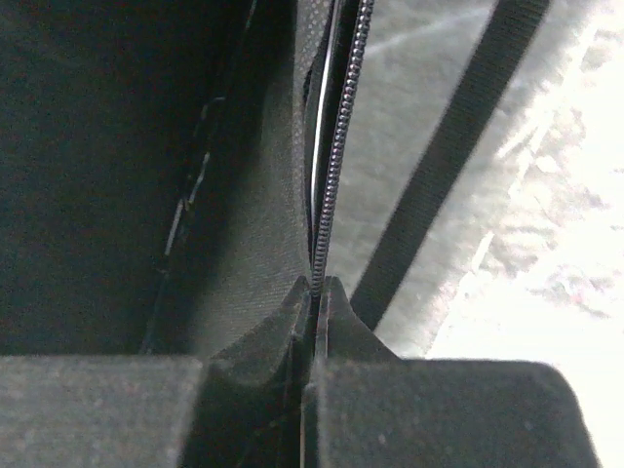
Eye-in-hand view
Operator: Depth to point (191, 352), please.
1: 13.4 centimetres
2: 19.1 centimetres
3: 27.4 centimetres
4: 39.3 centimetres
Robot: 3
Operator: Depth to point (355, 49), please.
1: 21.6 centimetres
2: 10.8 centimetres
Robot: 2
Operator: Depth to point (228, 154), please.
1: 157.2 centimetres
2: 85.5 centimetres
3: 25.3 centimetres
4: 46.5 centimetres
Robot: 3
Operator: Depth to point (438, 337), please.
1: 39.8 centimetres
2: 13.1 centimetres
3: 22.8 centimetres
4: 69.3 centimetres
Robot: 3
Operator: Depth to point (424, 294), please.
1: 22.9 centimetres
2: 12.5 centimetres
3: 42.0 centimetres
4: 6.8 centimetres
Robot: 1
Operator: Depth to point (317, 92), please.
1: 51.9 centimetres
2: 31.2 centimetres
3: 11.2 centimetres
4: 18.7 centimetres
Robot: 3
